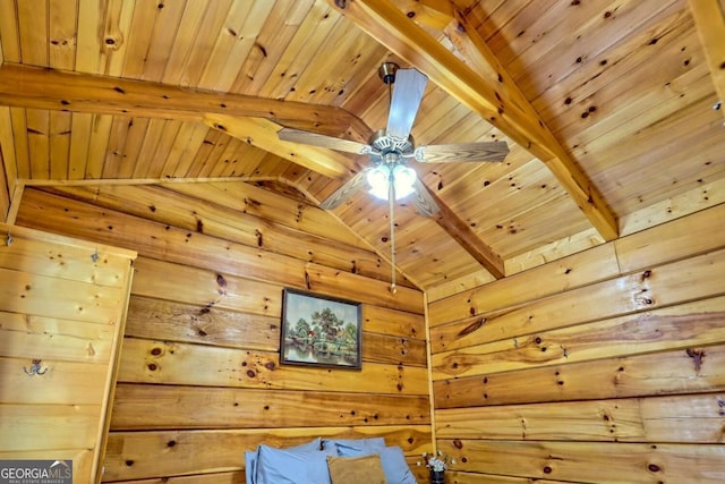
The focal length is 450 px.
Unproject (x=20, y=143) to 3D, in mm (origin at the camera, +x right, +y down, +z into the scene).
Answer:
(-1666, -481, 2199)

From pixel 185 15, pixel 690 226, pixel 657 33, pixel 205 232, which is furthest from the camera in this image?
pixel 205 232

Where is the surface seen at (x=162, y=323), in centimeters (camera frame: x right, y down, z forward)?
(-125, 51, 281)

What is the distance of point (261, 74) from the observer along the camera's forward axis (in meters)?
2.29

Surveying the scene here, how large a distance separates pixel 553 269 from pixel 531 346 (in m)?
0.60

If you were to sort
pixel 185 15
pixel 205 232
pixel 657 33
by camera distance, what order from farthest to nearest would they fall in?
pixel 205 232 > pixel 657 33 > pixel 185 15

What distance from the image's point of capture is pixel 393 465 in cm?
322

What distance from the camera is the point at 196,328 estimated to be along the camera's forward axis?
294 cm

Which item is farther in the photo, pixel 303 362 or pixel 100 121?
pixel 303 362

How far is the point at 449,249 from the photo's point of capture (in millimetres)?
3816

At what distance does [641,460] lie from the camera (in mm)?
2658

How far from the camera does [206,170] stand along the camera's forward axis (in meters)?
3.17

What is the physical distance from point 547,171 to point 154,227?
2576 mm

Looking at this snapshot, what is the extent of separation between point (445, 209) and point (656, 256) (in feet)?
4.50

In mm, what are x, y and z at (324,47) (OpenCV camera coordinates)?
(-190, -973, 2252)

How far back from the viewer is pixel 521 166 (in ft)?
9.55

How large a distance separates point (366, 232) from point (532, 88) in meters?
1.90

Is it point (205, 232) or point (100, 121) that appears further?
point (205, 232)

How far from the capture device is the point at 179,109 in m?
2.21

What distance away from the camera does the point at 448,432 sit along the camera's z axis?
12.5ft

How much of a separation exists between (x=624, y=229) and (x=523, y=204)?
0.66 meters

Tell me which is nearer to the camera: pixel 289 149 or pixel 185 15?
pixel 185 15

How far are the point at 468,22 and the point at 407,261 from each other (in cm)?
223
